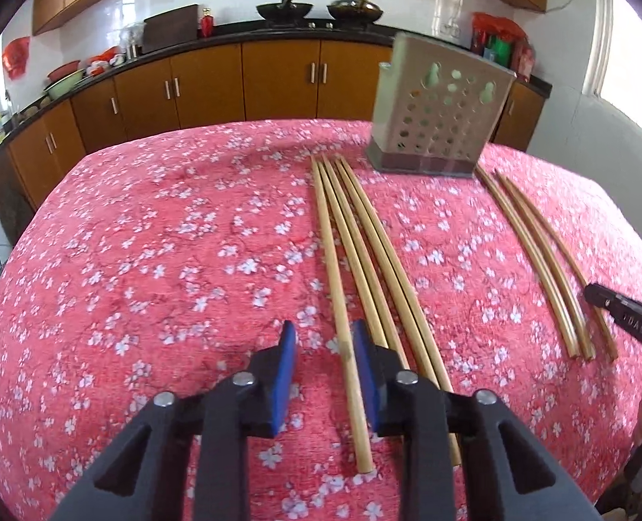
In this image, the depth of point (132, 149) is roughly 275 millimeters.
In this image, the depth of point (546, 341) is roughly 130 millimeters.
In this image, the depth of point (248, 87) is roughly 1055 millimeters.
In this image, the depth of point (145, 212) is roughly 191 millimeters.
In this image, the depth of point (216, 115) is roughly 1142 millimeters.
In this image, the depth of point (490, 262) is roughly 174 millimeters.
